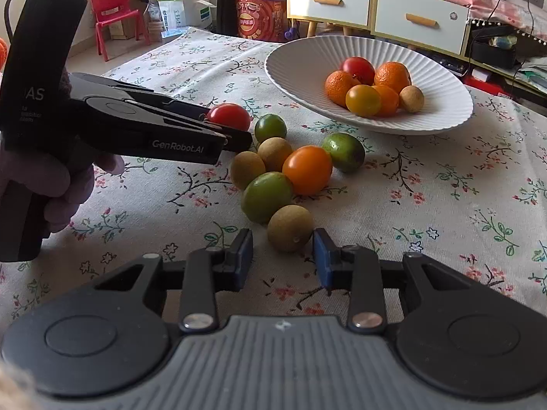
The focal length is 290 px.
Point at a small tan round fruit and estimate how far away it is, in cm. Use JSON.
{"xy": [291, 224], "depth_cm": 15.3}
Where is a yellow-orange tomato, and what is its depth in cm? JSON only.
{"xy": [308, 167], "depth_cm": 18.3}
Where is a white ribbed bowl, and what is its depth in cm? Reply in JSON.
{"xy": [300, 66], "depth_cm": 29.1}
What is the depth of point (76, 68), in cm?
148.7
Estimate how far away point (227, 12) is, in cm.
129.7
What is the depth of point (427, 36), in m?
0.906
